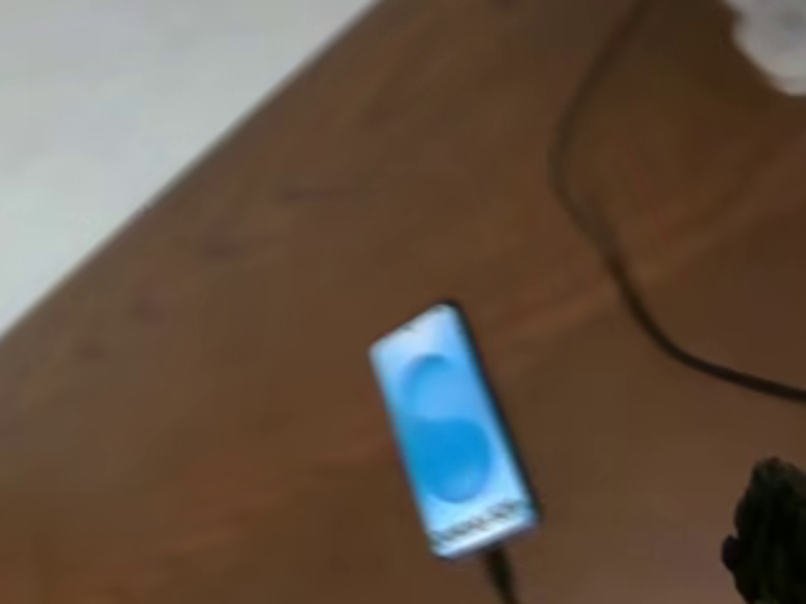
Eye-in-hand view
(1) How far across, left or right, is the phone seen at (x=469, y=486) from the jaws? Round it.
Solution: 11 cm right
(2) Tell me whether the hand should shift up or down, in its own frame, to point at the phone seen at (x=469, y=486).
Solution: down
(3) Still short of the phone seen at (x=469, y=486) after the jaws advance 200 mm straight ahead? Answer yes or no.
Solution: yes
